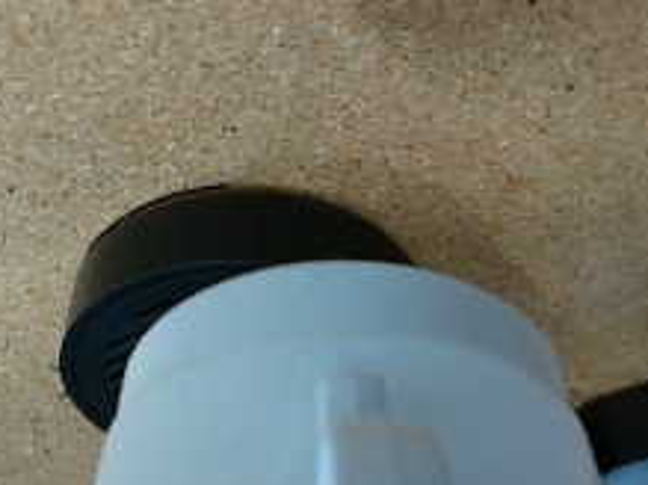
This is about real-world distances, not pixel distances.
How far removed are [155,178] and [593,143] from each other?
0.12 metres

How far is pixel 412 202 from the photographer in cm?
27.1

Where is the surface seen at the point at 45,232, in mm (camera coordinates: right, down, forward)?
(-86, -3, 278)

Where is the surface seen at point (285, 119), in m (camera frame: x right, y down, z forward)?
(-0.011, -0.033, 0.247)

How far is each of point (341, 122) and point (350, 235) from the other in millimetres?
34

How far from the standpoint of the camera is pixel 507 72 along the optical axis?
0.24m

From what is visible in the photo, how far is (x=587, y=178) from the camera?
10.44 inches

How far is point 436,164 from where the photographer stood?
26.0 centimetres

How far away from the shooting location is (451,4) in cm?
22.3

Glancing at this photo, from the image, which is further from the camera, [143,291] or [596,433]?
[596,433]

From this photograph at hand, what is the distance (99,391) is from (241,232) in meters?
0.08

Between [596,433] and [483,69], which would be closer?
[483,69]

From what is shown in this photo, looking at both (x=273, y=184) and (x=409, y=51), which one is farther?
(x=273, y=184)

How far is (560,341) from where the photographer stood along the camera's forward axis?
1.054ft

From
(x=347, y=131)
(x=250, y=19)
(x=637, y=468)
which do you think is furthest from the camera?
(x=637, y=468)

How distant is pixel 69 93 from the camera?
0.788ft

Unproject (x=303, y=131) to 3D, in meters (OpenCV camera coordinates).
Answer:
(-0.006, -0.031, 0.251)

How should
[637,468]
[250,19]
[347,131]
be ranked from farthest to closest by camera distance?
[637,468] → [347,131] → [250,19]

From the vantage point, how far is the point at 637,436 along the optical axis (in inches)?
12.98

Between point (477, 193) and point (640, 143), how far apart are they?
4.5cm

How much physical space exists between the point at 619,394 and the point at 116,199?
20.0 cm

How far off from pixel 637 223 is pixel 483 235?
4.5 centimetres

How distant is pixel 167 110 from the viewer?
24.5cm
